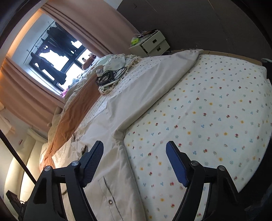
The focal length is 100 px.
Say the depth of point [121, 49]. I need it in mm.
1287 mm
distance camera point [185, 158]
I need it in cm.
7.8 cm
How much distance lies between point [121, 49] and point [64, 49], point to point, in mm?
1166 mm
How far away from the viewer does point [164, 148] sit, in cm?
21.3 cm
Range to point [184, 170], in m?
0.066 m
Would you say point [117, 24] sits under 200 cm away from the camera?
yes
